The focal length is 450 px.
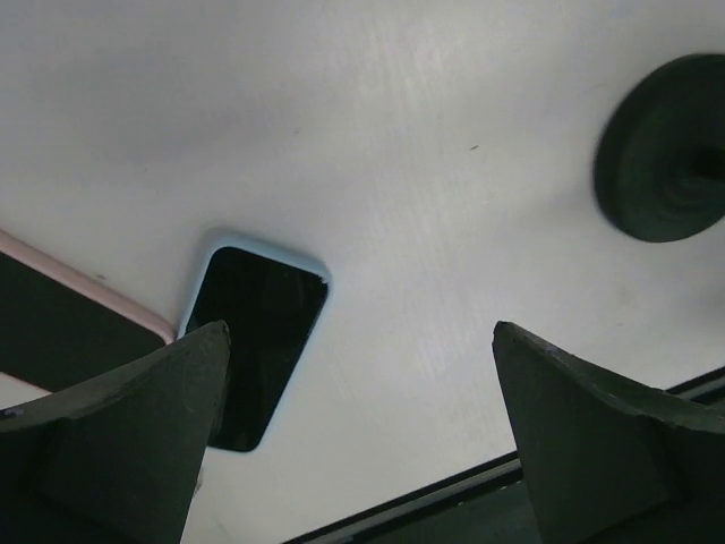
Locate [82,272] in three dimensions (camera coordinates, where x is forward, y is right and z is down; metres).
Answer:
(0.245, -0.157, -0.004)

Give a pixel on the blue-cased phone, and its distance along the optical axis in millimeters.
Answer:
(262, 329), 273 millimeters

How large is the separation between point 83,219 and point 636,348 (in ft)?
1.290

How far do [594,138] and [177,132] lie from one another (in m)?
0.235

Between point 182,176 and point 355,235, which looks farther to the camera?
point 355,235

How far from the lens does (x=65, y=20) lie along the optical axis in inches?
7.63

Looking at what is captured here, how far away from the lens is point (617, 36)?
24.0 cm

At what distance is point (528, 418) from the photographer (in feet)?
0.387

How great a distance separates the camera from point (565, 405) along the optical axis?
96 mm

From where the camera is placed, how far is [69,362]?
0.848 feet

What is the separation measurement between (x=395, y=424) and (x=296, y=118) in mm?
231

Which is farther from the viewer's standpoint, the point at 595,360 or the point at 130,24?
the point at 595,360

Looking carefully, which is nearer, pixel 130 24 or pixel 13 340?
pixel 130 24

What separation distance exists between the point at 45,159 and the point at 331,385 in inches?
8.33

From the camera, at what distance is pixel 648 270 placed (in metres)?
0.317

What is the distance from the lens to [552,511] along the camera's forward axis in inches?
4.07

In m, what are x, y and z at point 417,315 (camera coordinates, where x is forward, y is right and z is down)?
(0.298, 0.035, 0.024)

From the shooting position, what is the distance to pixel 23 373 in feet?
0.842

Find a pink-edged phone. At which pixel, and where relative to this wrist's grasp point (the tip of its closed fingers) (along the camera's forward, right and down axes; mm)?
(68, 323), offset (99, -166, 8)
